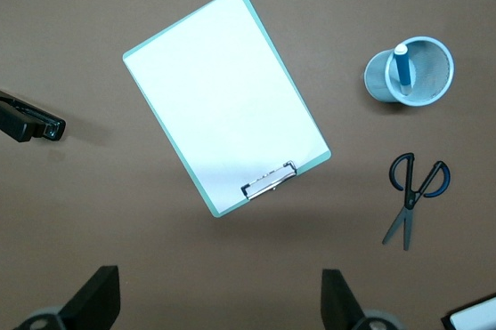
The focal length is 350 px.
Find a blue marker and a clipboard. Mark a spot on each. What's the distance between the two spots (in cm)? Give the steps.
Blue marker: pixel (401, 52), depth ~ 42.8 cm
Clipboard: pixel (211, 75), depth ~ 55.4 cm
Difference in the image plane ~ 24.9 cm
Depth difference = 55.4 - 42.8 = 12.6 cm
Total distance = sqrt(difference in the image plane**2 + depth difference**2) = sqrt(24.9**2 + 12.6**2) = 27.9 cm
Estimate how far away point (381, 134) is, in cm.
55.6
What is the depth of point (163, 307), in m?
0.61
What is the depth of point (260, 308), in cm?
60.0
